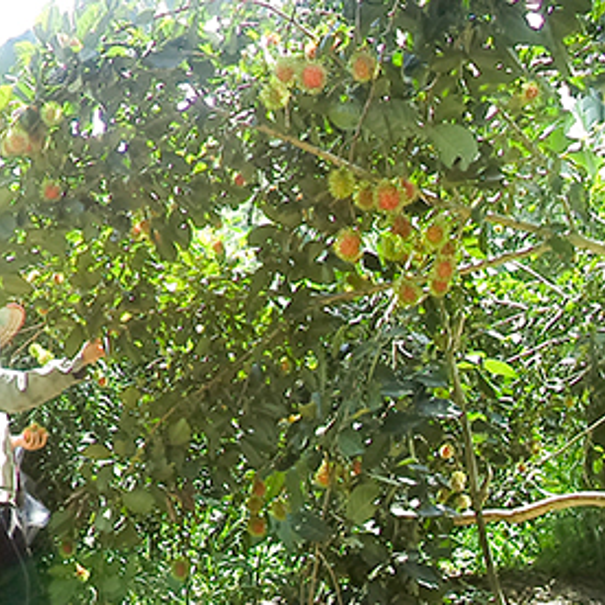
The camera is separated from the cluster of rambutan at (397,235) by three hundred centimetres.
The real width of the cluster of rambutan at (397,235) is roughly twenty-six centimetres.
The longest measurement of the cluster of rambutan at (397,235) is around forty-two centimetres.
